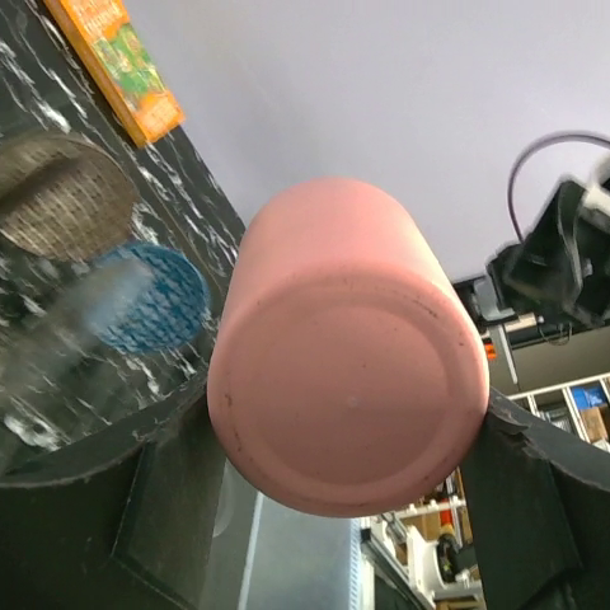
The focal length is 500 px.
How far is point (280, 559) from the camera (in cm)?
71.7
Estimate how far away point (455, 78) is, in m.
0.816
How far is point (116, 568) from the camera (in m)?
0.070
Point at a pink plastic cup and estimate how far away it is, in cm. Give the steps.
Position in the image: (348, 386)
Opposite edges: (212, 421), (452, 289)
Apparent span = √((452 − 212)² + (421 − 289)²) = 274 px
Actual span ≈ 5.8 cm
Depth = focal length × actual span ÷ apparent span = 500 × 5.8 ÷ 274 = 10.6 cm
